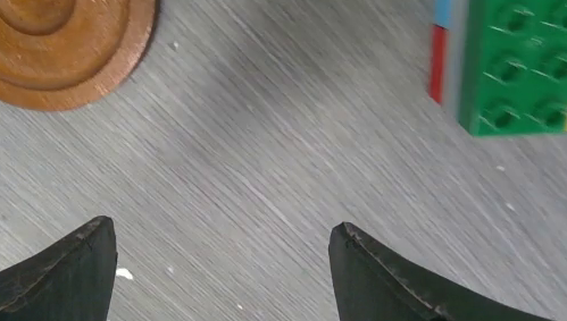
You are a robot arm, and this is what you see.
Query: In this picture, how far from the camera is the point at (393, 137)? Tell me briefly.
Result: 23.9 cm or so.
Query: Check whether the distance from the camera to the point at (48, 165) is below 60 cm.
Result: Yes
Query: Please determine whether the point at (389, 49) is closer to the camera than the point at (482, 16).
Result: No
Query: Check whether the point at (106, 102) lies at a greater depth than the point at (150, 317).
Result: No
Query: Depth of the point at (97, 113) from the viewer? Answer in a sentence.
Result: Its depth is about 23.4 cm.
